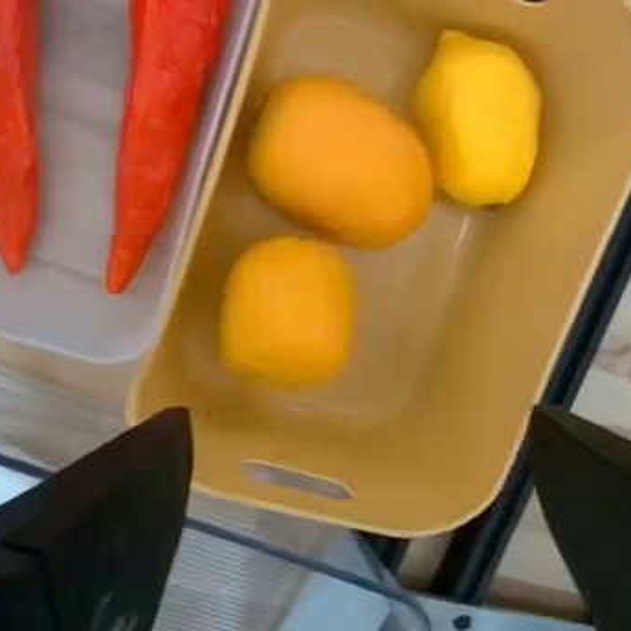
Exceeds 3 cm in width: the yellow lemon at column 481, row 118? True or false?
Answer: true
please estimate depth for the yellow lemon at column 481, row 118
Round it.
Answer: 9 in
